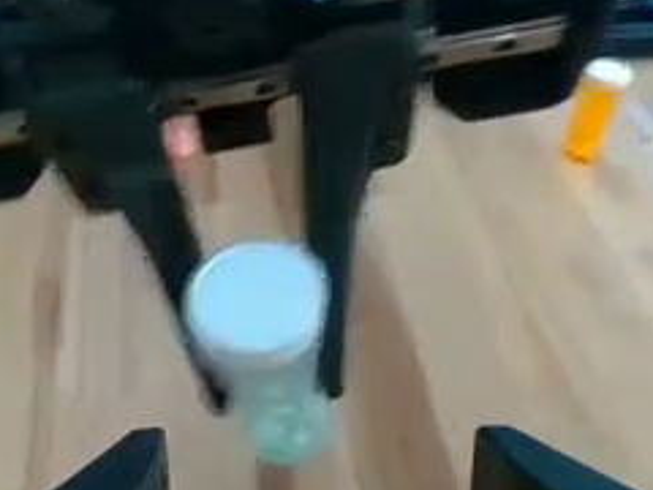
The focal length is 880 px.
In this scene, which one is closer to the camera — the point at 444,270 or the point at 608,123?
the point at 444,270

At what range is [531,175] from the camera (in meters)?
0.572

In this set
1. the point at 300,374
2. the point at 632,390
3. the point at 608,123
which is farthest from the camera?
the point at 608,123

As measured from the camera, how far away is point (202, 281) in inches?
7.04

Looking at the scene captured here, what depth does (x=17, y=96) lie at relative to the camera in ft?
0.664

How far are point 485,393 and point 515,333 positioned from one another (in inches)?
1.88

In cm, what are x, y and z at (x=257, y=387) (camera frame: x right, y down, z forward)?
(-1.4, 2.9, 18.0)

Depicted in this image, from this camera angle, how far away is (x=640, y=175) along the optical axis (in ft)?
1.917

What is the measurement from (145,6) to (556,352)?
308 mm

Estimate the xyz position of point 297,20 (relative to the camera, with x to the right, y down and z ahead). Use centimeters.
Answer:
(-0.7, -5.3, 21.2)

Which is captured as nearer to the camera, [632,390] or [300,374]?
[300,374]

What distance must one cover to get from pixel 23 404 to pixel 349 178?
0.801 ft

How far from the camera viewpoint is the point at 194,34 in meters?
0.207

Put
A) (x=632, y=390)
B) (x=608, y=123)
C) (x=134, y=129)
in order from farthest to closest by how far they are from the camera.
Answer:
1. (x=608, y=123)
2. (x=632, y=390)
3. (x=134, y=129)

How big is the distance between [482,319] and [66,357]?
0.210m

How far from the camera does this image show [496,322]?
18.17 inches

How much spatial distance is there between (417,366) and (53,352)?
0.576 feet

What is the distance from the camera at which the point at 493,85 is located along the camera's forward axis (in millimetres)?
233

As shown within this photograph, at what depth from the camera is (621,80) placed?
1.852 feet

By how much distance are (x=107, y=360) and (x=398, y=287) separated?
6.27 inches

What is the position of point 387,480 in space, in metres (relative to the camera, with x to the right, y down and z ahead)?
(0.026, 0.100, 0.373)

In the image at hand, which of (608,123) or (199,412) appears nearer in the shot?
(199,412)

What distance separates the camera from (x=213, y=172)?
0.542m
